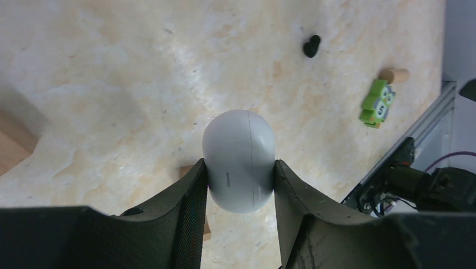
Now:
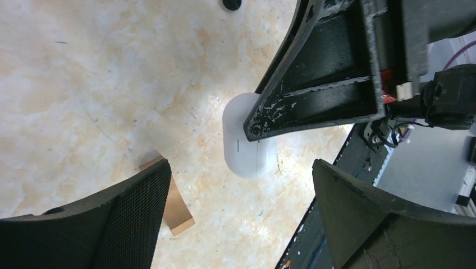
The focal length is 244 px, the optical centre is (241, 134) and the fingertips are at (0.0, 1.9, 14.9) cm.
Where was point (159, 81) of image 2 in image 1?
[229, 95]
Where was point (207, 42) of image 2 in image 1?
[278, 76]
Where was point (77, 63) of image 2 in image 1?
[172, 54]
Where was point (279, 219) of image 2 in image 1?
[269, 255]
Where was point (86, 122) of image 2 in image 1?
[155, 110]
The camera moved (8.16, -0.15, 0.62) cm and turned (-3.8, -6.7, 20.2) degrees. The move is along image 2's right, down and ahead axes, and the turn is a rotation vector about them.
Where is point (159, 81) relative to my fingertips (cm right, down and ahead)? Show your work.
In image 1: (229, 95)
Lens distortion: small
Corrected for the turn = (229, 95) rotated by (3.8, 6.7, -20.2) degrees = (241, 80)
Disparity in x = 241 - 159 = 82 px
Pixels from centre = 241 - 241 = 0 px
Depth = (focal length × move right - pixels from centre × move ahead) / disparity = (244 × 8.16 - 0 × 0.62) / 82 = (1991.04 - 0) / 82 = 1991.04 / 82 = 24.3 cm
Right of the camera = (x - centre x) × depth / focal length = (159 - 241) × 24.3 / 244 = -8.2 cm
Down from the camera = (y - centre y) × depth / focal length = (81 - 134) × 24.3 / 244 = -5.3 cm
From the fingertips = (right, down, depth) - fingertips = (-8.2, -5.3, 24.3) - (0.0, 1.9, 14.9) = (-8.2, -7.2, 9.4) cm
Between the fingers? no
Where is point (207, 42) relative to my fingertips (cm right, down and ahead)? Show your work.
In image 1: (278, 76)
Lens distortion: small
Corrected for the turn = (278, 76) rotated by (3.8, 6.7, -20.2) degrees = (282, 43)
Disparity in x = 282 - 207 = 75 px
Pixels from centre = 282 - 241 = 41 px
Depth = (focal length × move right - pixels from centre × move ahead) / disparity = (244 × 8.16 - 41 × 0.62) / 75 = (1991.04 - 25.42) / 75 = 1965.62 / 75 = 26.2 cm
Right of the camera = (x - centre x) × depth / focal length = (207 - 241) × 26.2 / 244 = -3.7 cm
Down from the camera = (y - centre y) × depth / focal length = (42 - 134) × 26.2 / 244 = -9.9 cm
From the fingertips = (right, down, depth) - fingertips = (-3.7, -9.9, 26.2) - (0.0, 1.9, 14.9) = (-3.7, -11.8, 11.3) cm
Between the fingers? no
